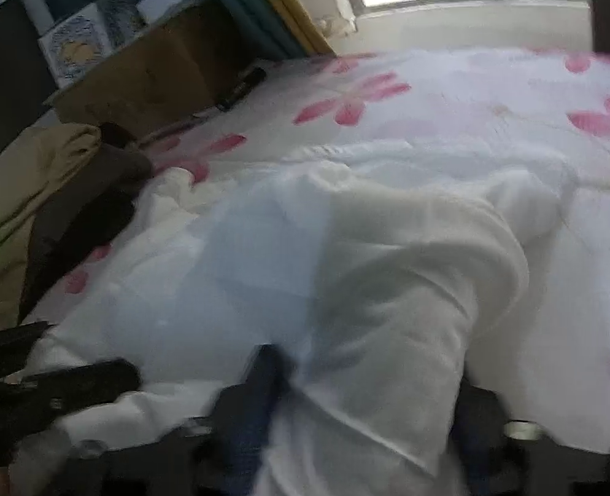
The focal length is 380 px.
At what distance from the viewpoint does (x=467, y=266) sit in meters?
0.097

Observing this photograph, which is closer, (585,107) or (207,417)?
(207,417)

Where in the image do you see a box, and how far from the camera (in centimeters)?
(140, 76), 42.0 centimeters

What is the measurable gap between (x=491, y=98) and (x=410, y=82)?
8.8 centimetres

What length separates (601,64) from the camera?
0.236 meters

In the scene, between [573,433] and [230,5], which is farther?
[230,5]

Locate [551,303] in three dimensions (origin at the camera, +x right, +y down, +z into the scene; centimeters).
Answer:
(9.6, 2.1, 12.5)

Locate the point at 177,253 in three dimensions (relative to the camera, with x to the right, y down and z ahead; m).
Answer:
(-0.052, 0.002, 0.149)

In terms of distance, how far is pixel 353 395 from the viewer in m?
0.088

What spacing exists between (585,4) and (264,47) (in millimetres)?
1507

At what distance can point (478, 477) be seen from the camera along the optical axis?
0.062 meters

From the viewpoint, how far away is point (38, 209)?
0.985 feet

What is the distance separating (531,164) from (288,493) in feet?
0.633

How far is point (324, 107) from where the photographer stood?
0.329m

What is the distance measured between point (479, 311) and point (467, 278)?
1.2 centimetres

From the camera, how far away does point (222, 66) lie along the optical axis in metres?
0.474

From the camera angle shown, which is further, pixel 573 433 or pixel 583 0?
pixel 583 0

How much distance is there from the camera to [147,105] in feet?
1.484
